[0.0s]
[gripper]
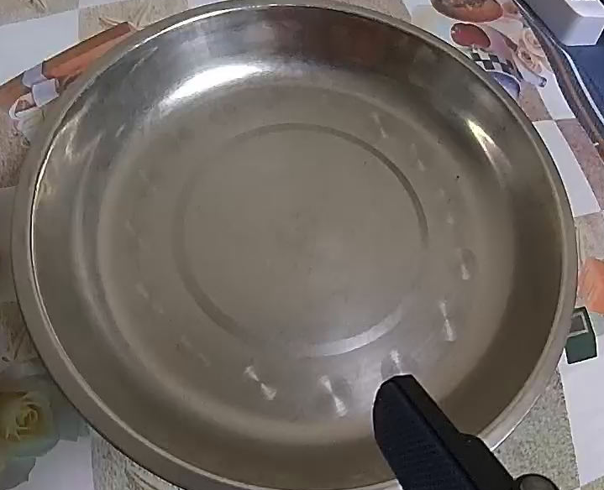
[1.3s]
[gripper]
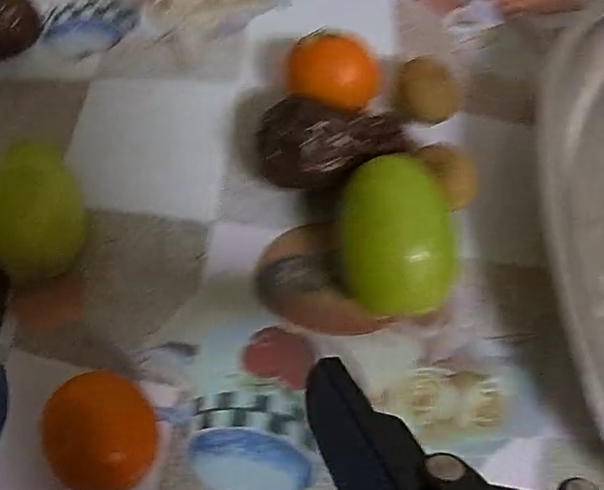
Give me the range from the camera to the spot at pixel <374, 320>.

That's 18 centimeters.

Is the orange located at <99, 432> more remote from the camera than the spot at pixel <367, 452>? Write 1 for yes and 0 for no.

1

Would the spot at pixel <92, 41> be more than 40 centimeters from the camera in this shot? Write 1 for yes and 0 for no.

0

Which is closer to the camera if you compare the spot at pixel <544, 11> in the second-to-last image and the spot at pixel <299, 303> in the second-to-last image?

The spot at pixel <299, 303> in the second-to-last image is closer to the camera.

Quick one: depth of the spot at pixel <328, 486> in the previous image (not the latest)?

Looks like 15 centimeters.

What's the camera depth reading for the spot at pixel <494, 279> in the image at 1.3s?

Maybe 18 centimeters.

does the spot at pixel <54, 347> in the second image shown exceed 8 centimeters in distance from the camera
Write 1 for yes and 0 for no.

1

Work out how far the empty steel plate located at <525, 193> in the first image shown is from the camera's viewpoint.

Close to 22 centimeters.

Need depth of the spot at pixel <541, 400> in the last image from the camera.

The spot at pixel <541, 400> in the last image sits about 17 centimeters away.

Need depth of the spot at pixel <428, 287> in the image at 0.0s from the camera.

The depth is 22 centimeters.

